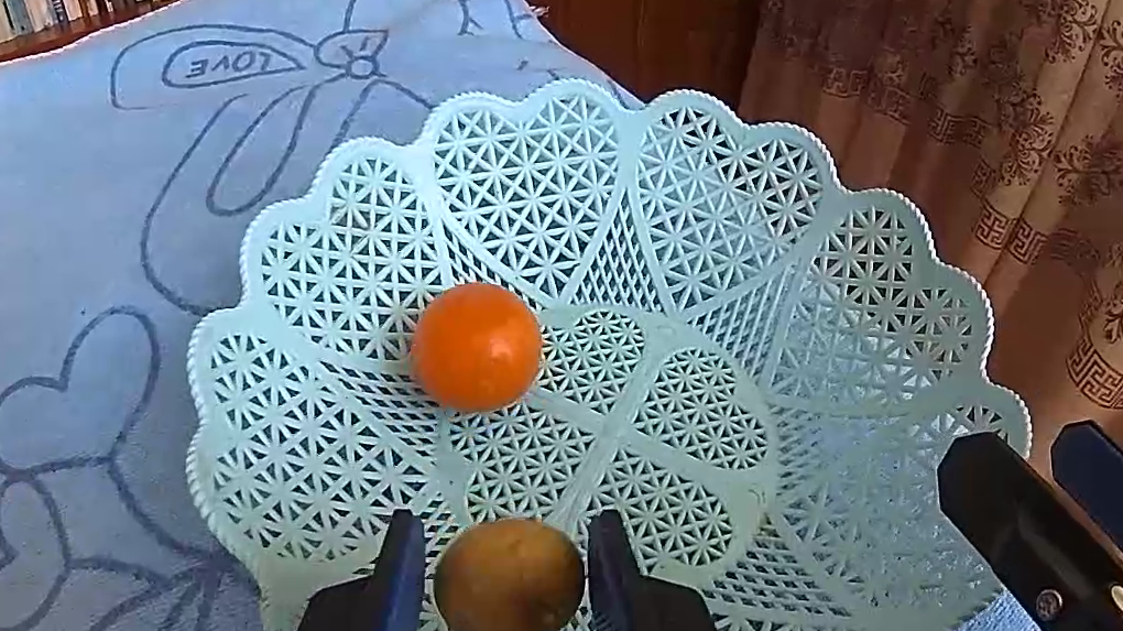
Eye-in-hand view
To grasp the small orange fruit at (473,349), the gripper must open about 3.6 cm.
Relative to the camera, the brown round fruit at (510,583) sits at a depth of 10.8 cm.
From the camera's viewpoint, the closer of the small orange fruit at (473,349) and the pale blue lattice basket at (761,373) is the small orange fruit.
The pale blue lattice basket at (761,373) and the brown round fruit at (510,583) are 13.6 cm apart.
